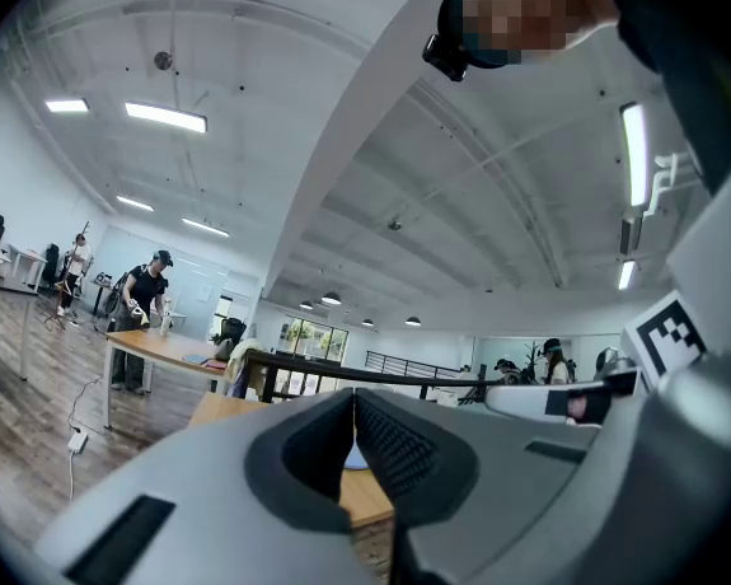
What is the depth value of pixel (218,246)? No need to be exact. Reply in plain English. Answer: Maybe 4.3 metres.
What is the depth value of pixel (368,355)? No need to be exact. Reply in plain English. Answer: Maybe 6.7 metres.
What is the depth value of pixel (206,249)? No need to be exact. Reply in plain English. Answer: Maybe 4.1 metres.
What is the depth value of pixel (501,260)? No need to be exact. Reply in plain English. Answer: Maybe 4.0 metres.
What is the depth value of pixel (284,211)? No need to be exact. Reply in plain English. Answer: Maybe 3.9 metres.
